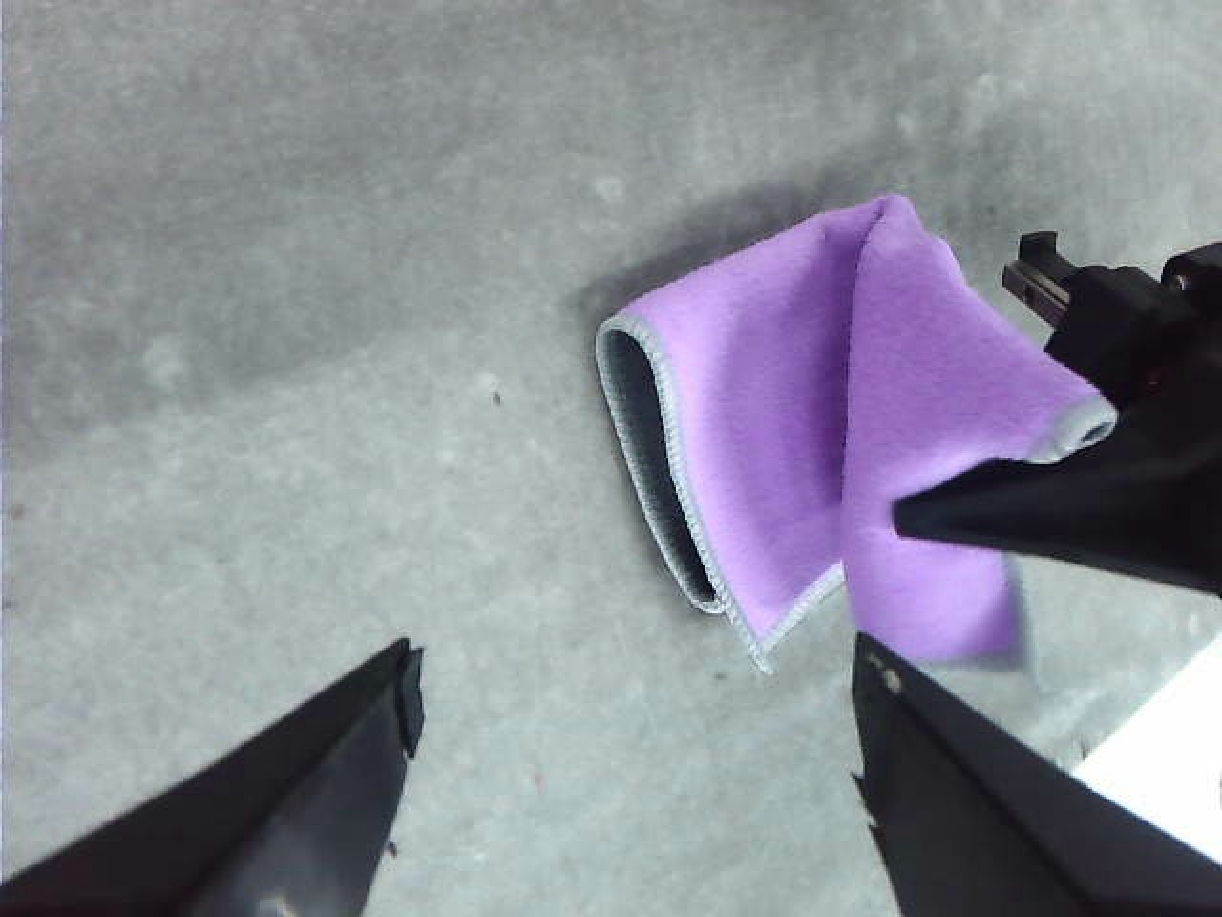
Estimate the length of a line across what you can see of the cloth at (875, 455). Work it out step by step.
Actual span ≈ 13.8 cm
Endpoints: (776, 236), (967, 655)
Span in pixels = sqrt((967 - 776)^2 + (655 - 236)^2) = 460 px
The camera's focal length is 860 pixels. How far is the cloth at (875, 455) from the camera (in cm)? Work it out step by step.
Distance from the camera = focal length * actual span / span in pixels = 860 * 13.8 / 460 = 25.8 cm
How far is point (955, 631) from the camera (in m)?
0.237
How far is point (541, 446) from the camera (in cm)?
25.2
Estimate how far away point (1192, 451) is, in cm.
17.9
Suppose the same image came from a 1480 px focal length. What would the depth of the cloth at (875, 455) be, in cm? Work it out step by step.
Distance from the camera = focal length * actual span / span in pixels = 1480 * 13.8 / 460 = 44.4 cm
